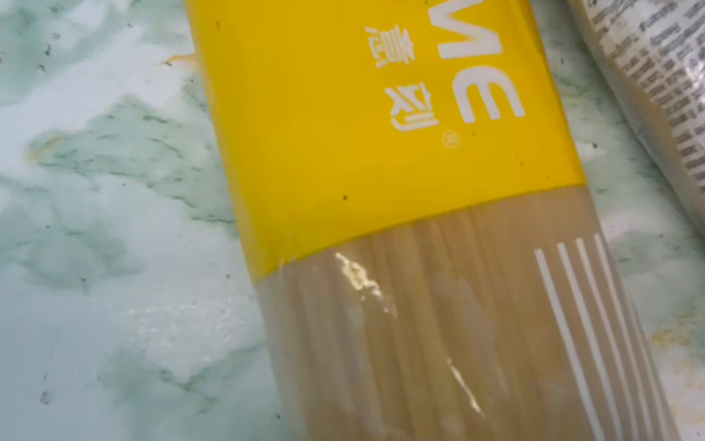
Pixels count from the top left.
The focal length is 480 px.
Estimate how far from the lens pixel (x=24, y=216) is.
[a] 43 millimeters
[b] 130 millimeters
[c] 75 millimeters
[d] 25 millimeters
b
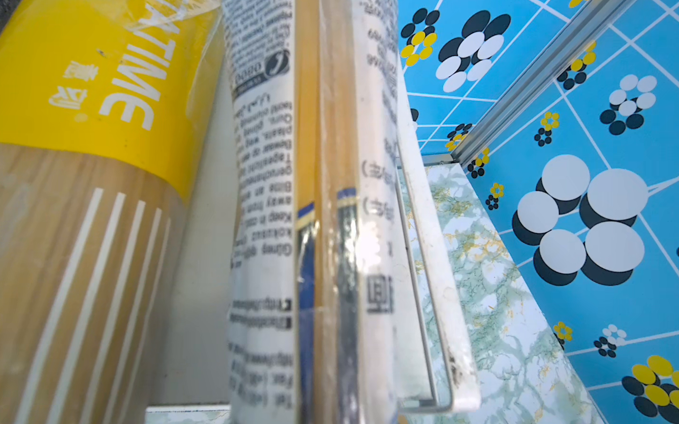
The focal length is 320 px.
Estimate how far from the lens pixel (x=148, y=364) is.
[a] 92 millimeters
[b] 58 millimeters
a
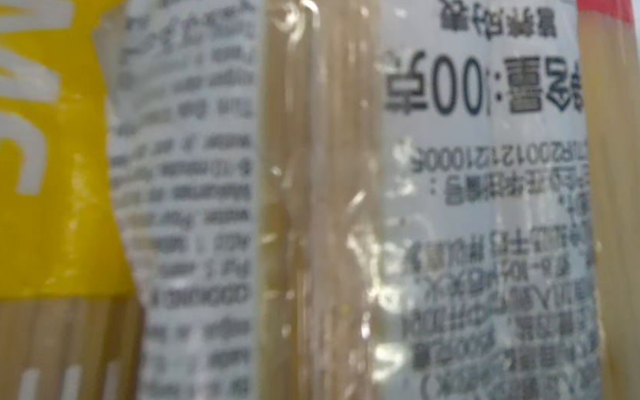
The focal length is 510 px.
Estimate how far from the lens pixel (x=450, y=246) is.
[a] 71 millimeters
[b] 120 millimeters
a
